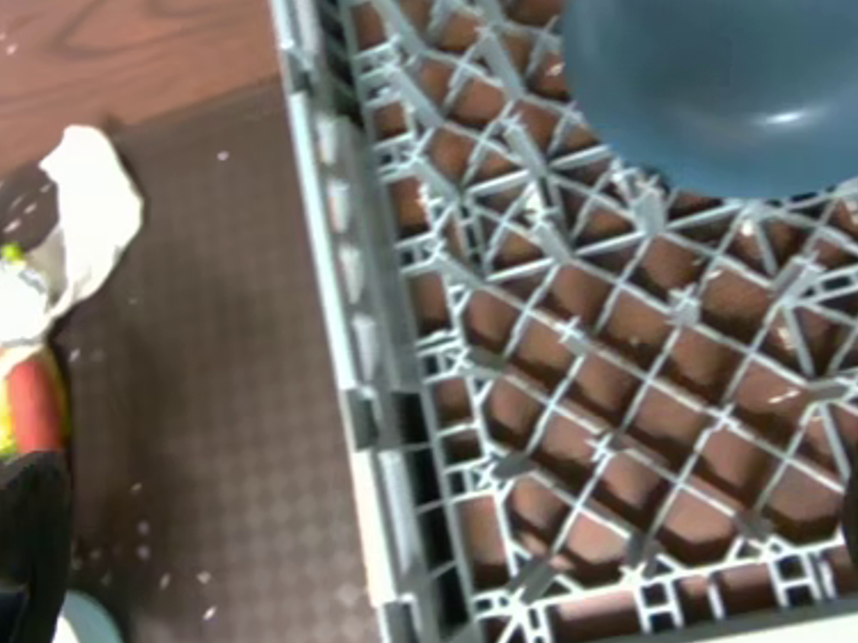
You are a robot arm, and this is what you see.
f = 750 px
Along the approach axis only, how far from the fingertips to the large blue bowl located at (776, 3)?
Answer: 27 cm
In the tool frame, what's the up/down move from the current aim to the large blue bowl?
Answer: up: 3 cm
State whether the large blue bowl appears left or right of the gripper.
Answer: right
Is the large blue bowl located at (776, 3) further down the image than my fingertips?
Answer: no
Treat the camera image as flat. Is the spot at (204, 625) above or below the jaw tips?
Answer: below
